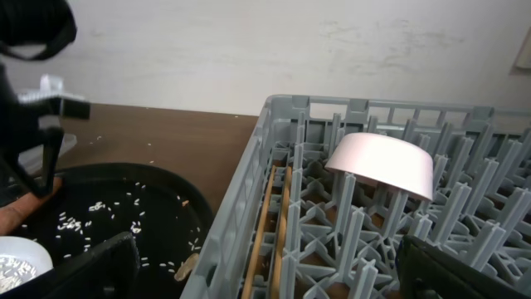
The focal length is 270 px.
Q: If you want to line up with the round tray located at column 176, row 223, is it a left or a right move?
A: left
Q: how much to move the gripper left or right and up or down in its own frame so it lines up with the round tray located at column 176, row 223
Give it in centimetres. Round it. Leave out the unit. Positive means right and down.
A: (-11, 15)
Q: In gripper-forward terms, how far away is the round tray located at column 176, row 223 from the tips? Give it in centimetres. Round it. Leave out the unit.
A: 19
